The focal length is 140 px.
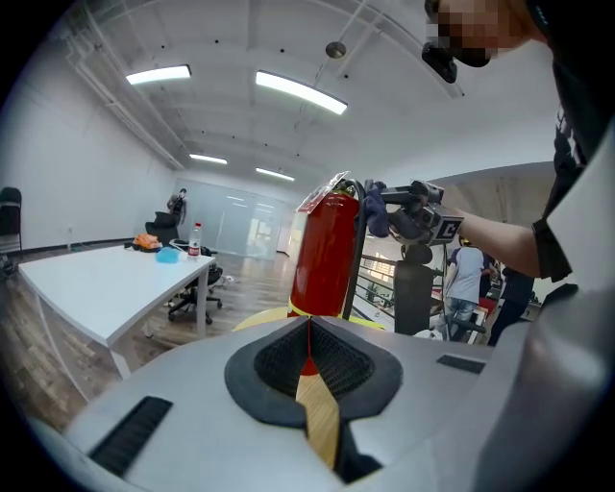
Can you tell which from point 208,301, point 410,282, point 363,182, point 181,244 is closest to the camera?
point 410,282

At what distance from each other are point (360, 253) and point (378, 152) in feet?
11.04

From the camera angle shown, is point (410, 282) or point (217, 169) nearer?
point (410, 282)

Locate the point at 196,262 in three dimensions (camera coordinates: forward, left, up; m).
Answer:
(0.732, 0.663, -0.101)

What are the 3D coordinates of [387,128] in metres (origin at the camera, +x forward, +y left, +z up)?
(2.292, -1.627, 2.430)

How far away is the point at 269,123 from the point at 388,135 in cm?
289.1

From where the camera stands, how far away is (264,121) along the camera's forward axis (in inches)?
117.49

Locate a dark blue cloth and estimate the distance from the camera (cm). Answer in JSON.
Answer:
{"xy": [377, 209], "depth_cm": 23.3}

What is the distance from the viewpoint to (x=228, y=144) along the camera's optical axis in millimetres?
3850

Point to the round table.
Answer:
[252,324]

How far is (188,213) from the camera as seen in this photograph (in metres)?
4.28

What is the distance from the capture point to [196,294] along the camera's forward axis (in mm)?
1385

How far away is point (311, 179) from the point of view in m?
5.49

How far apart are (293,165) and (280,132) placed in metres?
1.47

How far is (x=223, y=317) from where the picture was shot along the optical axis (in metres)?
1.44

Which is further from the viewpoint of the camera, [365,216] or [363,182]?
[363,182]

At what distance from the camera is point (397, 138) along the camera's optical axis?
2094 mm

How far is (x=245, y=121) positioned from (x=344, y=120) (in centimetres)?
256.8

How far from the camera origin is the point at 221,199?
469.9cm
